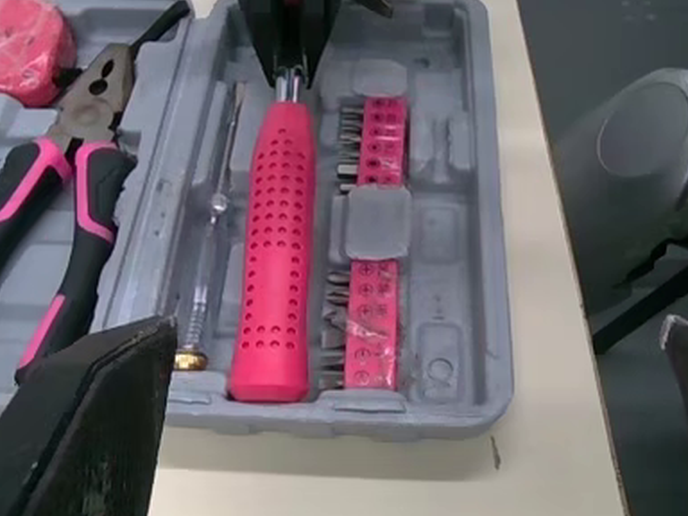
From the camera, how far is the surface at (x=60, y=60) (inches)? 11.8 inches.
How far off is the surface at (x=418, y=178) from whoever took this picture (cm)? 26.0 centimetres.
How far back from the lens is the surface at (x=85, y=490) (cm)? 6.7 centimetres.
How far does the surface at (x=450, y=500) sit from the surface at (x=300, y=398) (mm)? 53 millimetres.
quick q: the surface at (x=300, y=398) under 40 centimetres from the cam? Yes.
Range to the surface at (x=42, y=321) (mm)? 224 millimetres.
